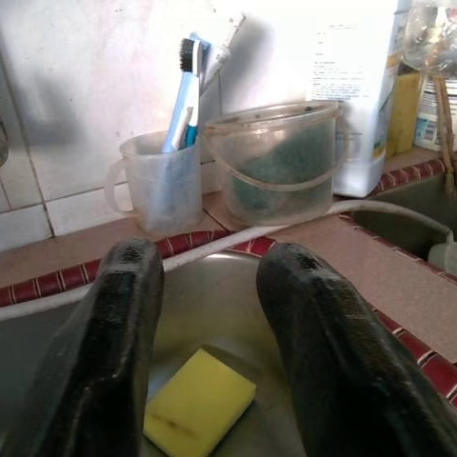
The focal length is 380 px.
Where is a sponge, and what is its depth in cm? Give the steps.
Location: (195, 408)
Opposite edges: (167, 383), (225, 431)
Size in the image = sqrt((225 - 167)^2 + (431 - 383)^2) = 75 px
True size: about 6.7 cm
Depth = focal length * true size / size in the image = 380 * 6.7 / 75 = 33.9 cm
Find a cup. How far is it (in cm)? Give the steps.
Location: (164, 181)
Opposite edges: (149, 133), (156, 233)
Size in the image = sqrt((156 - 149)^2 + (233 - 133)^2) = 100 px
True size: about 9.1 cm
Depth = focal length * true size / size in the image = 380 * 9.1 / 100 = 34.6 cm
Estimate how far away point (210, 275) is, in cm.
33.2
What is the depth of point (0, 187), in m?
0.330
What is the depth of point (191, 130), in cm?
30.8
